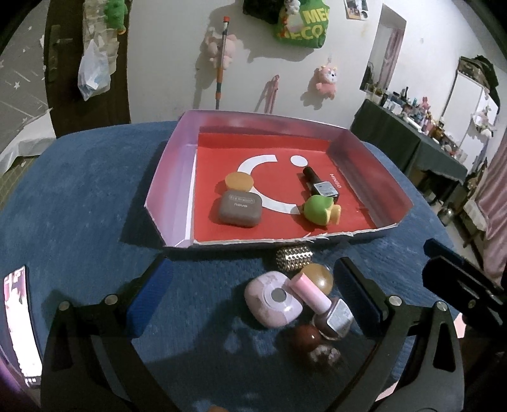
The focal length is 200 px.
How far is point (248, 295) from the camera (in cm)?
15.3
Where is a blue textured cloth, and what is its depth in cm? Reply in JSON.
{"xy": [198, 363], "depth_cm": 11.5}
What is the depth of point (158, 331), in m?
0.128
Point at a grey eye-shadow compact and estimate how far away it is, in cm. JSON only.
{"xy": [240, 208], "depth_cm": 21.5}
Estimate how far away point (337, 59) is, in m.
1.040
